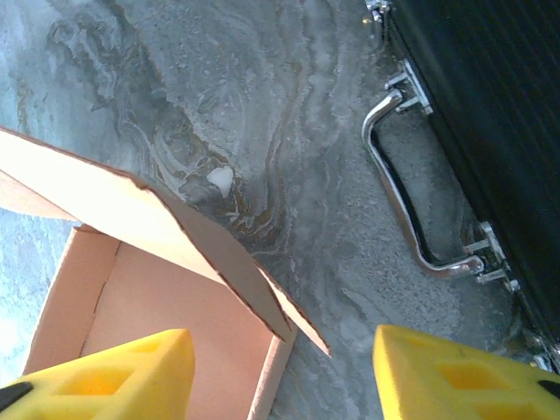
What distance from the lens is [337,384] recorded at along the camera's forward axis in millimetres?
211

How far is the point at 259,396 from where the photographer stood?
0.593ft

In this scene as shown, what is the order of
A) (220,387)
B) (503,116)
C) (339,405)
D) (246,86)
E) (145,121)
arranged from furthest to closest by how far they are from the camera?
1. (145,121)
2. (246,86)
3. (220,387)
4. (339,405)
5. (503,116)

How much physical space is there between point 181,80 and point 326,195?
0.14 metres

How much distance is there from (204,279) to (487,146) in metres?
0.18

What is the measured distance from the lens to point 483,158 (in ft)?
0.49

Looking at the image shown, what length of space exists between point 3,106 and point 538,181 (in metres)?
0.41

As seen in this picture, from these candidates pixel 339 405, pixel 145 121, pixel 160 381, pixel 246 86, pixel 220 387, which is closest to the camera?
pixel 160 381

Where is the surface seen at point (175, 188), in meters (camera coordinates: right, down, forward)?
(-0.076, -0.015, 0.259)

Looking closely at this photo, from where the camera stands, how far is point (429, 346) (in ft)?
0.25

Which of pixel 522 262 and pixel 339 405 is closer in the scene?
pixel 522 262

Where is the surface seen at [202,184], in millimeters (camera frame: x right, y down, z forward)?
(-55, -18, 252)

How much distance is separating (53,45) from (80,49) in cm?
3.2

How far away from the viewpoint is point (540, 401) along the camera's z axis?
0.06 m

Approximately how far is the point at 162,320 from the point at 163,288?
22 millimetres

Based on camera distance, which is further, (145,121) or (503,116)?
(145,121)

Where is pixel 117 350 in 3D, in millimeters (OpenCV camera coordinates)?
(-36, 31, 78)

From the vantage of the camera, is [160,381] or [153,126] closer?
[160,381]

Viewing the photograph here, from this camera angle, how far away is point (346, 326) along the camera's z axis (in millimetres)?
213

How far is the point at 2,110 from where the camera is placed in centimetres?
32.1

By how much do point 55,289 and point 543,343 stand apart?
0.27 meters

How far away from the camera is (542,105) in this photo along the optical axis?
0.14 m

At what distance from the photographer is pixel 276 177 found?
23.7 cm
